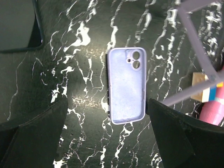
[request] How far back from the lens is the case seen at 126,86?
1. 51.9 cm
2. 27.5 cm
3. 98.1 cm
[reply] 2.
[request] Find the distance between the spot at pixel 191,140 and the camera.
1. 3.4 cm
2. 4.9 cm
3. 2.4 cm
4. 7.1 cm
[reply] 4.
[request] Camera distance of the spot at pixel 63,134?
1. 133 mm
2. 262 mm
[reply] 2.
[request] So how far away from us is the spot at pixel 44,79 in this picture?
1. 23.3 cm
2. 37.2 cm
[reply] 1.
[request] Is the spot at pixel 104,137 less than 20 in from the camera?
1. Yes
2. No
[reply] 1.
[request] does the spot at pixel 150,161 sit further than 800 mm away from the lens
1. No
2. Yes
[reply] 1.
